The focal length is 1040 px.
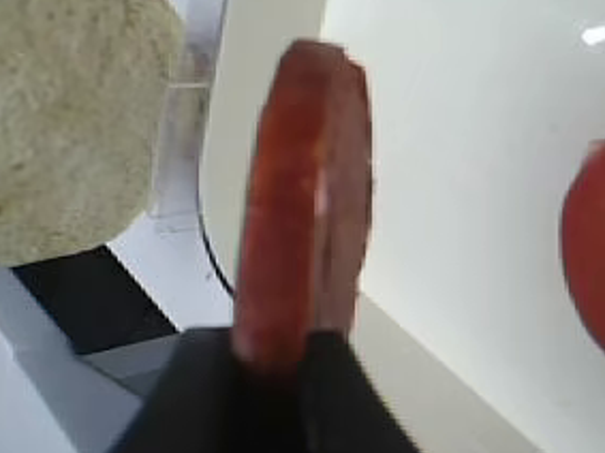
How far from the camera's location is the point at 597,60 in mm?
194

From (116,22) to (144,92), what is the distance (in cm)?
2.3

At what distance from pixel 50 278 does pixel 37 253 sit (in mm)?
132

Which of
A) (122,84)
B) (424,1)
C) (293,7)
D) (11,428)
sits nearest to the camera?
(424,1)

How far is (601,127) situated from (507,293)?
0.044 metres

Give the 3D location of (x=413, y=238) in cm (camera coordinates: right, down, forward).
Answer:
(2.6, 0.3, 24.3)

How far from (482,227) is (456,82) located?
32 millimetres

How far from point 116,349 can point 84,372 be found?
0.62 inches

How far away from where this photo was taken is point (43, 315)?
417 millimetres

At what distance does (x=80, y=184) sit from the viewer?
291mm

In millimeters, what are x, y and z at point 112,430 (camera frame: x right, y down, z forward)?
(-74, 79, 415)

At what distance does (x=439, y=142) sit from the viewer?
0.759 ft

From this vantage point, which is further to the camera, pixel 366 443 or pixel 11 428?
pixel 11 428

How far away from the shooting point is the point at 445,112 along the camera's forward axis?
0.228 m

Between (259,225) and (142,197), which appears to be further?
(142,197)

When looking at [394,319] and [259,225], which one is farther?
[394,319]

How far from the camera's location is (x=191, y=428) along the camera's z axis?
0.095m

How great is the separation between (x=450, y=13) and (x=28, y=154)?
0.121m

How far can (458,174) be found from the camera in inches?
8.98

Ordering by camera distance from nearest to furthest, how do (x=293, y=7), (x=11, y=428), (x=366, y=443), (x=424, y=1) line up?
(x=366, y=443) < (x=424, y=1) < (x=293, y=7) < (x=11, y=428)

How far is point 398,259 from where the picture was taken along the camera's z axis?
0.249 metres

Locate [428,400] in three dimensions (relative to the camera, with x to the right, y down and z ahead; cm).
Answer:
(2.7, 3.8, 23.4)

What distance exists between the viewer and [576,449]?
0.215 m
